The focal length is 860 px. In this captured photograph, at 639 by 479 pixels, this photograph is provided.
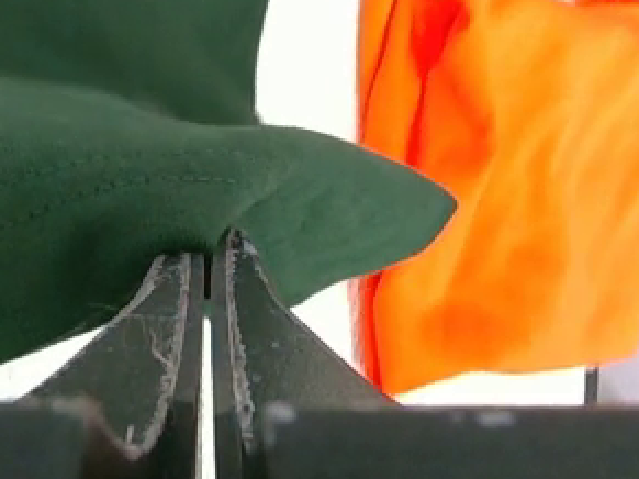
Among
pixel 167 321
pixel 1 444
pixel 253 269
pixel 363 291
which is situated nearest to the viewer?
pixel 1 444

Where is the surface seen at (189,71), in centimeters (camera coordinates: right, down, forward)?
(-4.9, -6.4, 32.0)

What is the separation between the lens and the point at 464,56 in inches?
14.79

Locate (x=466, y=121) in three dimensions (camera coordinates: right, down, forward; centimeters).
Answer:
(6.4, -5.2, 38.2)

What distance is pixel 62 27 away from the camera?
0.931 ft

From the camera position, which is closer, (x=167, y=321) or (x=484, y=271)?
(x=167, y=321)

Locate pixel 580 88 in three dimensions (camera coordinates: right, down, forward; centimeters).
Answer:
(13.3, -7.8, 45.0)

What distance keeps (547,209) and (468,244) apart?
56 mm

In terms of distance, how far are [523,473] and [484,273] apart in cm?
39.4

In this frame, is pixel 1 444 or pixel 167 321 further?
pixel 167 321

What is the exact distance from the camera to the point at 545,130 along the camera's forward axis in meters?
0.433

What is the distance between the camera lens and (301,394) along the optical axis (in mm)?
82

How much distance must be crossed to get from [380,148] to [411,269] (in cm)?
5.4

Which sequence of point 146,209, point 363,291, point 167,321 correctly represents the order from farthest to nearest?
1. point 363,291
2. point 146,209
3. point 167,321

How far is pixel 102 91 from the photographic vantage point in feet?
0.958

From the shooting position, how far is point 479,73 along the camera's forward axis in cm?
37.7

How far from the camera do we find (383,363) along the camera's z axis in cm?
39.1

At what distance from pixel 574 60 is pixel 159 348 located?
391 millimetres

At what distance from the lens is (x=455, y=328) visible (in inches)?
16.12

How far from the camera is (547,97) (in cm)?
43.0

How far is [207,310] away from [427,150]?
11.37 inches

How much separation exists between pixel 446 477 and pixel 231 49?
1.035 ft

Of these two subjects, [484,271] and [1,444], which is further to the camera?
[484,271]
